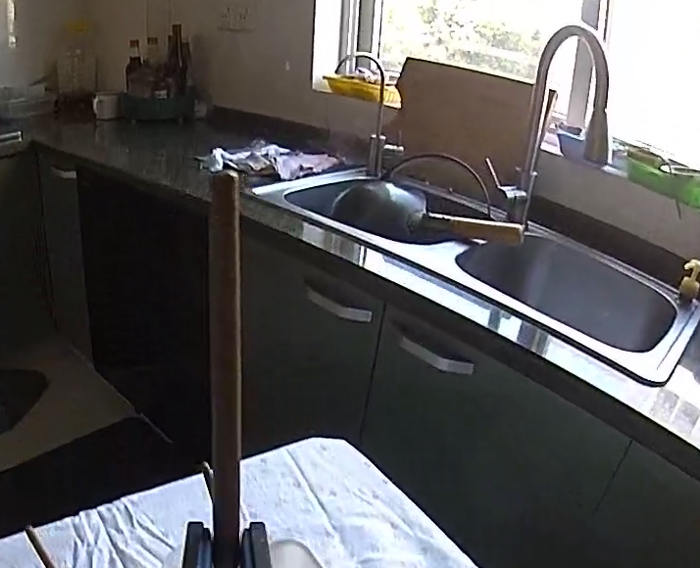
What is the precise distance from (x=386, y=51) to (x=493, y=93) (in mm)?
433

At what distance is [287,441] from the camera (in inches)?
45.07

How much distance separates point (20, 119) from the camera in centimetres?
184.9

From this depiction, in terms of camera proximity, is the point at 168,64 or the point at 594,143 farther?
the point at 168,64

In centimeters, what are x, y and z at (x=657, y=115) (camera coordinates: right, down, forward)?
(67.6, -38.6, 115.7)

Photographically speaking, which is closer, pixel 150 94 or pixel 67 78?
pixel 150 94

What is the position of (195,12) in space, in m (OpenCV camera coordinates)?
(-0.451, -0.906, 1.792)

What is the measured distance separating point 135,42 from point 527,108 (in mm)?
1308

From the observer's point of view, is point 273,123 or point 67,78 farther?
point 67,78

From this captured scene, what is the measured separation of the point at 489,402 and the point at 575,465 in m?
0.15

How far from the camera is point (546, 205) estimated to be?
1243mm

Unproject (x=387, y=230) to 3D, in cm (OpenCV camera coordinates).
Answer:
(6.8, -9.6, 107.6)

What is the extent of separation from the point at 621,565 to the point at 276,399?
69.4 centimetres

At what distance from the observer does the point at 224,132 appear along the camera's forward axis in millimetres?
1673

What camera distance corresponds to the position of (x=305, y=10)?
5.071 feet

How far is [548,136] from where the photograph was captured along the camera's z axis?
1.23 m

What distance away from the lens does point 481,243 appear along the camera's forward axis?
104.8 centimetres

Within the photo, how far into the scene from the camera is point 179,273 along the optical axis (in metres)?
1.25

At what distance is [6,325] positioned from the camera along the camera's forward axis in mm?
1721

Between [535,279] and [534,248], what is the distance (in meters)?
0.06

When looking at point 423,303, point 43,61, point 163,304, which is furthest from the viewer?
point 43,61

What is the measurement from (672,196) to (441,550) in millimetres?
879

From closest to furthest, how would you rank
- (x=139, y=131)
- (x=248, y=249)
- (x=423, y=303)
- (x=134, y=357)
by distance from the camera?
(x=423, y=303)
(x=248, y=249)
(x=134, y=357)
(x=139, y=131)
